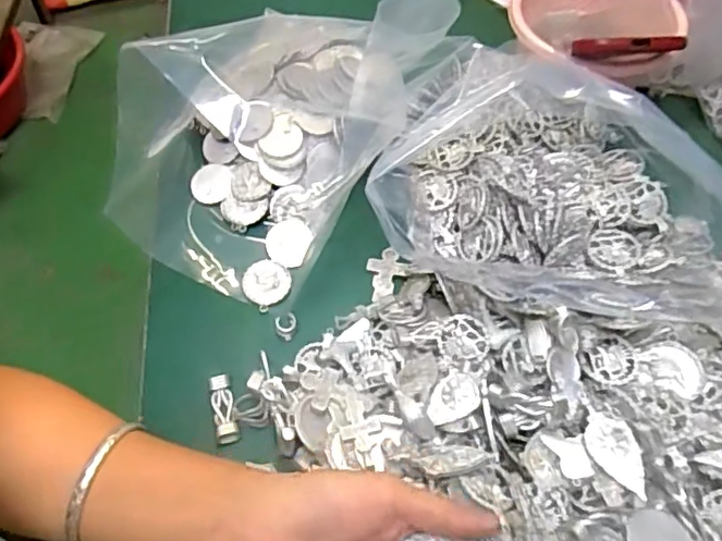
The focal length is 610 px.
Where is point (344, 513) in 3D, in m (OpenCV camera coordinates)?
(-0.009, 0.110, 0.297)

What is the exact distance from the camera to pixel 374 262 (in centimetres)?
48.8

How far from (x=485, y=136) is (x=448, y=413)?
0.210 m

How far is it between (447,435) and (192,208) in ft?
0.890

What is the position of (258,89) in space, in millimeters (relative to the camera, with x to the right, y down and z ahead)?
(-93, -162, 525)

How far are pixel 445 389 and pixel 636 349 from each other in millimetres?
124

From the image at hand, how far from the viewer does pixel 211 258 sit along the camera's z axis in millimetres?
483

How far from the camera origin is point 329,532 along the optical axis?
29.6cm

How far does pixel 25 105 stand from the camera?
1.411 m

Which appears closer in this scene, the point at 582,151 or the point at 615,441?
the point at 615,441

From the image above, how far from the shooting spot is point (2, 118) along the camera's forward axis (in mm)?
1387

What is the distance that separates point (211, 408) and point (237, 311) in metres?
0.074

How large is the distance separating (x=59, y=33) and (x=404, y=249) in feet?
5.360

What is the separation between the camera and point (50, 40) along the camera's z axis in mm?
1579

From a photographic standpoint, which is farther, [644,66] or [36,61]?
[36,61]

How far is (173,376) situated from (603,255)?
31.4 cm

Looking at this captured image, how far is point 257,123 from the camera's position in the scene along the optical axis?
1.623 feet

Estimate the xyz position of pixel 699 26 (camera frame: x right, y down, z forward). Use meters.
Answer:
(0.318, -0.232, 0.581)

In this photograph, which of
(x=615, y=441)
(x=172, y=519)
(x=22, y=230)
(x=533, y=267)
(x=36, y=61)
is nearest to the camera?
(x=172, y=519)

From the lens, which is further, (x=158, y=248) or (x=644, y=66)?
(x=644, y=66)

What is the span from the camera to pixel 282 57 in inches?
20.37

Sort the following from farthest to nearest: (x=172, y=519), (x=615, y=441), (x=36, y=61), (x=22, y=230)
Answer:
1. (x=36, y=61)
2. (x=22, y=230)
3. (x=615, y=441)
4. (x=172, y=519)

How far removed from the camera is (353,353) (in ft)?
1.470
